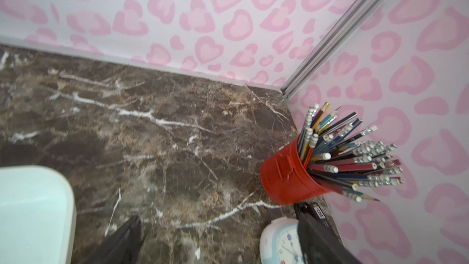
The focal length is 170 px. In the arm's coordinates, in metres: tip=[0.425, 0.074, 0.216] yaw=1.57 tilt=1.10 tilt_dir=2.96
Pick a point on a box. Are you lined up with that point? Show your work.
Box: pixel (19, 212)
Going straight down, the gripper lands at: (175, 227)
Gap right in the image ≈ -0.187 m
Gap up in the image ≈ 0.010 m
Image right, in the arm's axes = (cos(yaw), sin(yaw)) = (cos(1.57), sin(1.57)) = (0.001, 1.000)
Image up, in the arm's axes = (-sin(yaw), cos(yaw)) = (-1.000, 0.001)
Move = gap right × image right + gap up × image up = -0.187 × (0.001, 1.000) + 0.010 × (-1.000, 0.001) = (-0.010, -0.187) m
New position = tip + move = (0.425, 0.074) + (-0.010, -0.187) = (0.415, -0.113) m
Distance to move = √((-0.010)² + (-0.187)²) = 0.187 m
Lined up (within 0.02 m)? 0.187 ≥ 0.02, so no
